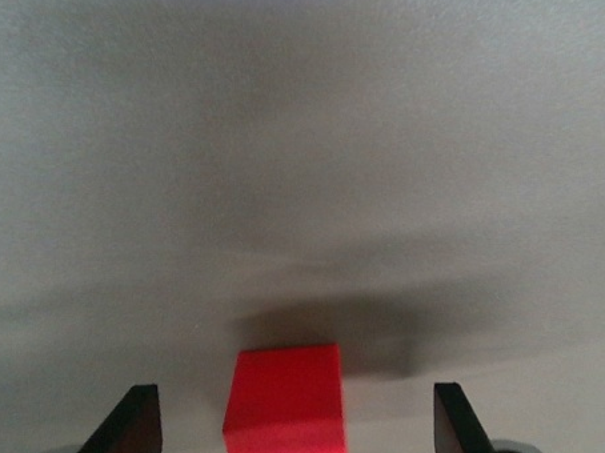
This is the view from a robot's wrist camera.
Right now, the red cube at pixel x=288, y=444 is 1.6 cm from the gripper tips.
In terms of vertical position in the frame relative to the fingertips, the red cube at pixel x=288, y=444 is further down.
